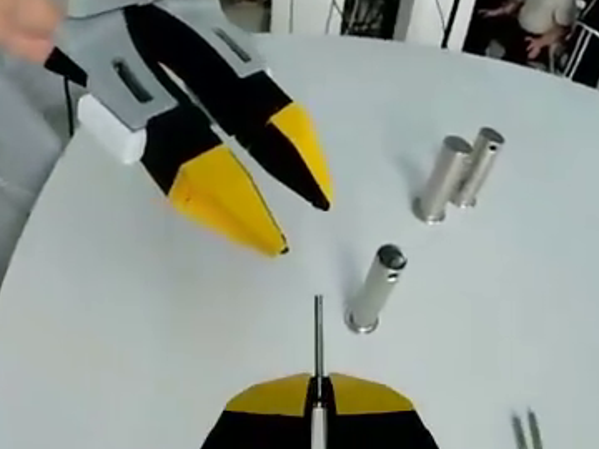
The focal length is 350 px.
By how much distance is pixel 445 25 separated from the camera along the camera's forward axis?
171.4 cm

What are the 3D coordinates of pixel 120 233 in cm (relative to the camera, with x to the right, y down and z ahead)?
(-12.0, 0.6, 21.7)

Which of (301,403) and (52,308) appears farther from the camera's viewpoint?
(52,308)

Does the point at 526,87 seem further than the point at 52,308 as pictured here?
Yes

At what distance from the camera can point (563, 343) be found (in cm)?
18.0

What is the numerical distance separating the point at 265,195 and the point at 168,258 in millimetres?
82

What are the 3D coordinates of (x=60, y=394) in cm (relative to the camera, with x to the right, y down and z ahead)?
(-12.8, 9.2, 14.1)

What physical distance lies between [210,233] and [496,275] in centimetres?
19.6

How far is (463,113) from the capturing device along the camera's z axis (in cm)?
36.2

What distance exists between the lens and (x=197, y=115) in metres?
0.13

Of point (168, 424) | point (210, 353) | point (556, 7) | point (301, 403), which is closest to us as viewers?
point (301, 403)

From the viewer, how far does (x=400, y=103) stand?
1.169ft

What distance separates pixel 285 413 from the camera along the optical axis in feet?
0.27

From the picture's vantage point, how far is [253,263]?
211 mm

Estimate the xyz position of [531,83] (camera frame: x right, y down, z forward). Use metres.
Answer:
(0.403, -0.243, 0.482)

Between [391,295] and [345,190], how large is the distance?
0.09 metres

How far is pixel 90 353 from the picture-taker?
0.16 metres

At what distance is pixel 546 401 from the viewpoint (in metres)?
0.15

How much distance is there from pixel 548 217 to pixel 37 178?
17.97 inches

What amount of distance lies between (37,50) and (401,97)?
0.35 metres

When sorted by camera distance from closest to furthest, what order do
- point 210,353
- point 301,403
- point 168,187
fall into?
1. point 301,403
2. point 168,187
3. point 210,353

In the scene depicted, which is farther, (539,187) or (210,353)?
(539,187)

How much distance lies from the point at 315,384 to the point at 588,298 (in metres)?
0.24
